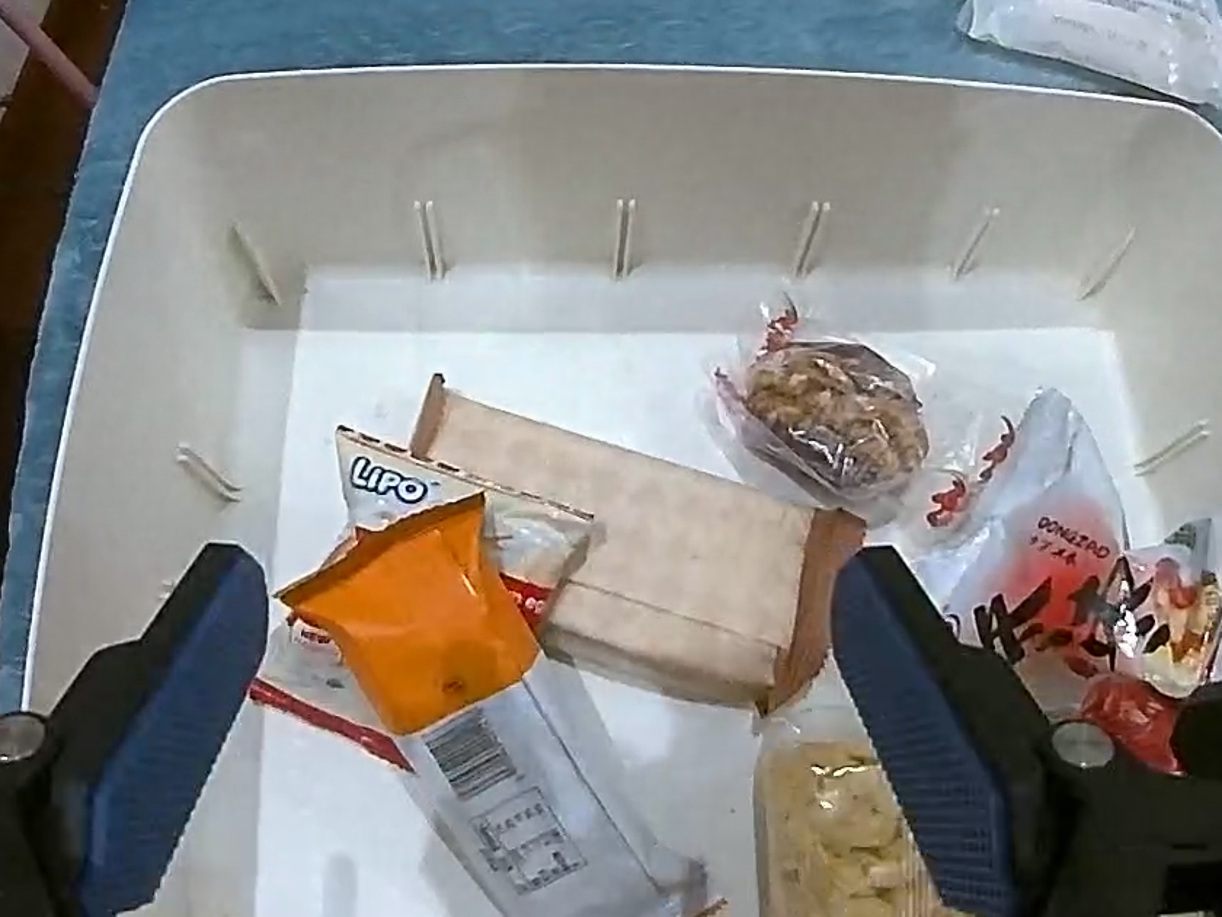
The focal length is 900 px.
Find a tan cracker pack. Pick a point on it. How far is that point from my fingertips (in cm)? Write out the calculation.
Where the fingertips would meet: pixel (533, 559), depth ≈ 13.1 cm
Tan cracker pack: pixel (648, 556), depth ≈ 23.1 cm
Ahead = object depth - fingertip depth = 23.1 - 13.1 = 10.0 cm
Right of the fingertips ≈ 3.0 cm
Down from the fingertips ≈ 2.6 cm
Straight-line distance = sqrt(ahead^2 + right^2 + down^2) = sqrt(10.0^2 + 3.0^2 + 2.6^2) = 10.8 cm
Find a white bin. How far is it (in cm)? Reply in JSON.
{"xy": [691, 105], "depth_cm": 22.8}
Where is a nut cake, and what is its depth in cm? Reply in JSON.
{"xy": [837, 425], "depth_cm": 23.4}
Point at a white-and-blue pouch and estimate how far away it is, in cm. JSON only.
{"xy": [1099, 3], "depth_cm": 32.3}
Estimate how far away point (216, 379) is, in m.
0.252
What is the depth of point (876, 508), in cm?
23.6
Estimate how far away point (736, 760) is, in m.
0.218
